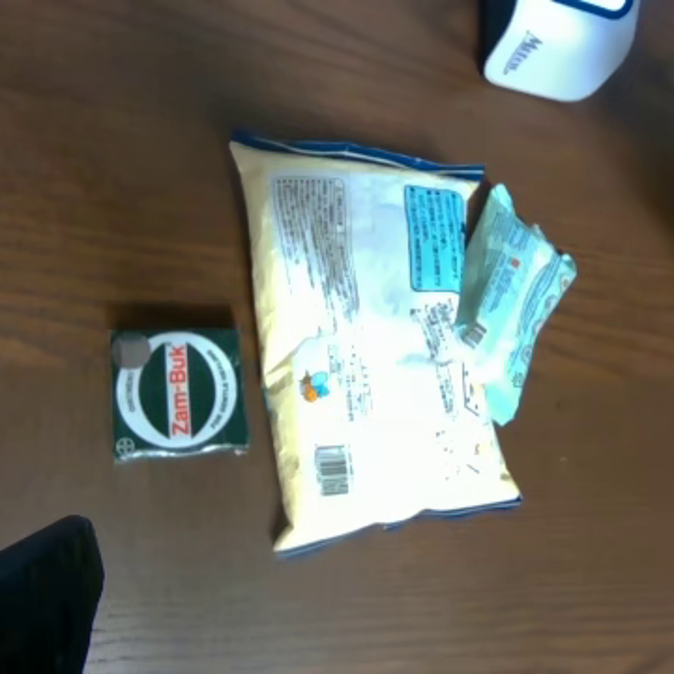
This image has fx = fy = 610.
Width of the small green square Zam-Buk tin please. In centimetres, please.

Approximately 6cm

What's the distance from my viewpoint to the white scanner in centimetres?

Approximately 38cm

